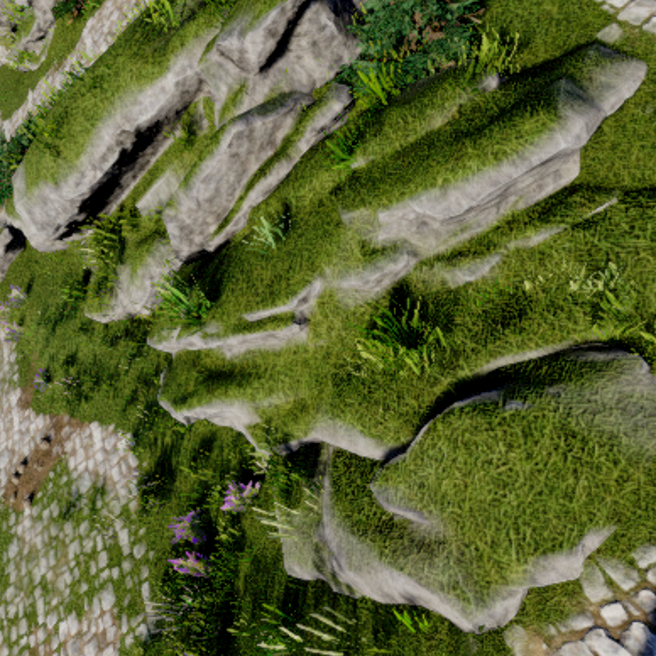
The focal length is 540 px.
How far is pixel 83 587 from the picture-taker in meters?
10.1

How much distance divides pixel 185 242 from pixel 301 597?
5768mm

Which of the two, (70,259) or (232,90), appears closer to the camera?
(232,90)

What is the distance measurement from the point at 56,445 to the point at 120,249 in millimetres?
5149

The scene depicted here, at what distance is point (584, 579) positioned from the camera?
4818mm

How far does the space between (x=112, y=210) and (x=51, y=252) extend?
158 inches

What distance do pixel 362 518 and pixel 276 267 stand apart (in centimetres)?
344

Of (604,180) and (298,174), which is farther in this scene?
(298,174)

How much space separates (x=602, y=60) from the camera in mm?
6615

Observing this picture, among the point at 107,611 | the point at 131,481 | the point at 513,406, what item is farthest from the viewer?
the point at 131,481

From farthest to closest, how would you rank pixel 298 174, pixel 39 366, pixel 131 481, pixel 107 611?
1. pixel 39 366
2. pixel 131 481
3. pixel 107 611
4. pixel 298 174

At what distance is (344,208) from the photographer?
6917 millimetres

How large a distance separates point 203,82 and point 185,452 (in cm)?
679

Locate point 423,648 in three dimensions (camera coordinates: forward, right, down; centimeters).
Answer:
(514, 91, 312)

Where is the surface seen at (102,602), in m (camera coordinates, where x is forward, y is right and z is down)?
(9.72, -4.47, 5.45)

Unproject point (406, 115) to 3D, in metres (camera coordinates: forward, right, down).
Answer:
(7.02, 0.88, -2.51)

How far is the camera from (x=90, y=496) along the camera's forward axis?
11.2 m

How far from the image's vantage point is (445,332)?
20.1 feet

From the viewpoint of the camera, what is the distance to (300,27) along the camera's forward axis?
818 cm

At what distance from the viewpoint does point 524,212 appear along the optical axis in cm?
640

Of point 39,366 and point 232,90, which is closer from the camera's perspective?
point 232,90

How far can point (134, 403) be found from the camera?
11742 millimetres

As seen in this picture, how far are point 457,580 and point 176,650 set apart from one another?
525 centimetres
